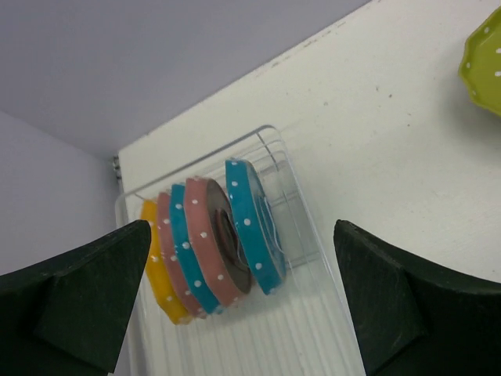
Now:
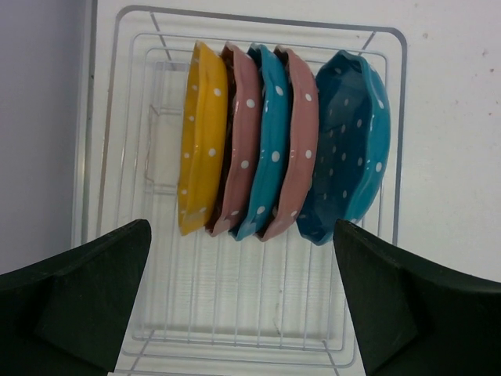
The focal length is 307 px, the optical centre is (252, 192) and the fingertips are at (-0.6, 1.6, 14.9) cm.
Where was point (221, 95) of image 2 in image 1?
[154, 224]
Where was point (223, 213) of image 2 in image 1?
[178, 295]
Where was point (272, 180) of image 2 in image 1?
[191, 261]
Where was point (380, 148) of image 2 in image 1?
[242, 209]
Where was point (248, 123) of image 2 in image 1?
[167, 233]
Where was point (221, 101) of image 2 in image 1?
[154, 227]
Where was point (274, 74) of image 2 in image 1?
[176, 197]
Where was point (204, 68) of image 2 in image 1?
[144, 214]
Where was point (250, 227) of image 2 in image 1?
[204, 299]
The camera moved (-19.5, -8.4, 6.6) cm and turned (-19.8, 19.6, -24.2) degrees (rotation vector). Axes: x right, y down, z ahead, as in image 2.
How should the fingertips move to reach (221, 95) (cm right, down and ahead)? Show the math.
In image 1: (154, 224)
Lens distortion: small
Without the rotation = (154, 224) rotated by (19.8, -19.6, 24.2) degrees = (30, 32)
Parallax in x = 30 - 221 = -191 px
Pixels from centre = 30 - 252 = -222 px
Depth = (focal length * move right - pixels from centre * move ahead) / parallax = (307 * (-19.5) - (-222) * 6.6) / (-191) = (-5986.5 - (-1465.2)) / (-191) = -4521.3 / (-191) = 23.7 cm
Right of the camera = (x - centre x) * depth / focal length = (221 - 252) * 23.7 / 307 = -2.4 cm
Down from the camera = (y - centre y) * depth / focal length = (95 - 192) * 23.7 / 307 = -7.5 cm
From the fingertips = (right, down, depth) - fingertips = (-2.4, -7.5, 23.7) - (-0.6, 1.6, 14.9) = (-1.8, -9.1, 8.8) cm
Would the fingertips close on that exact spot? no
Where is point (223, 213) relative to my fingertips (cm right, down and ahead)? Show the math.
In image 1: (178, 295)
Lens distortion: small
Without the rotation = (178, 295) rotated by (19.8, -19.6, 24.2) degrees = (40, 127)
Parallax in x = 40 - 223 = -183 px
Pixels from centre = 40 - 252 = -212 px
Depth = (focal length * move right - pixels from centre * move ahead) / parallax = (307 * (-19.5) - (-212) * 6.6) / (-183) = (-5986.5 - (-1399.2)) / (-183) = -4587.3 / (-183) = 25.1 cm
Right of the camera = (x - centre x) * depth / focal length = (223 - 252) * 25.1 / 307 = -2.4 cm
Down from the camera = (y - centre y) * depth / focal length = (213 - 192) * 25.1 / 307 = 1.7 cm
From the fingertips = (right, down, depth) - fingertips = (-2.4, 1.7, 25.1) - (-0.6, 1.6, 14.9) = (-1.8, 0.1, 10.2) cm
Would the fingertips close on that exact spot? no
